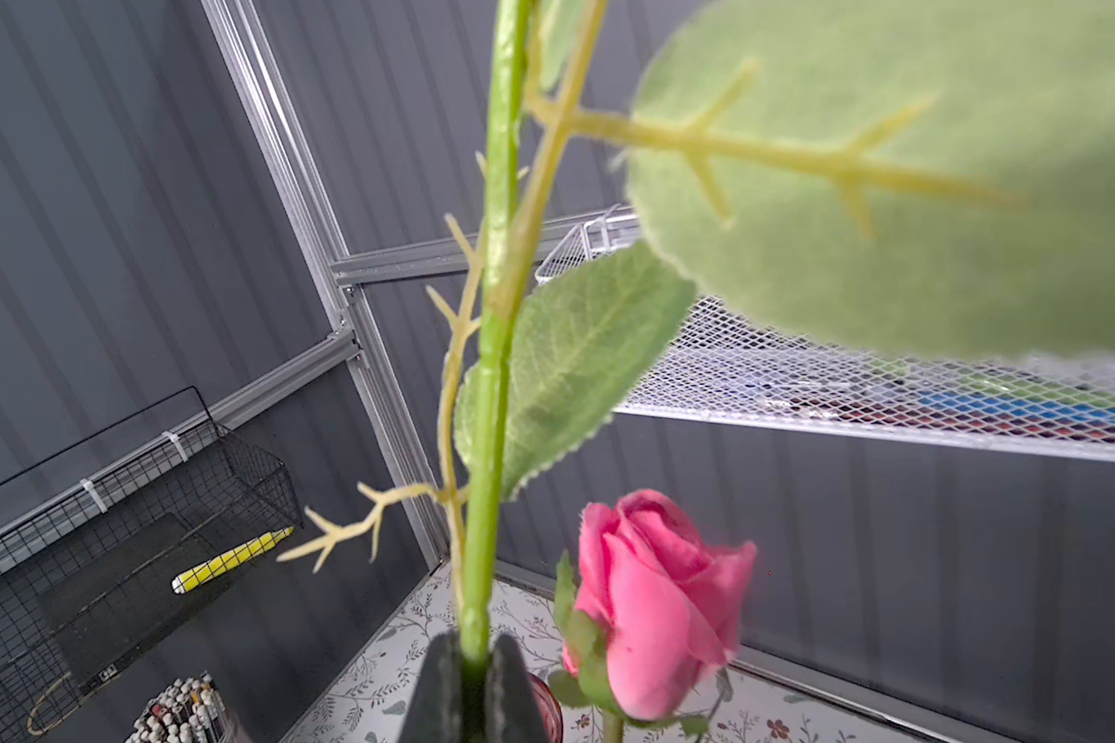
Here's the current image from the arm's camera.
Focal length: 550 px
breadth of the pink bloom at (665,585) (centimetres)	4.4
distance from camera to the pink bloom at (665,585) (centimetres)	15.0
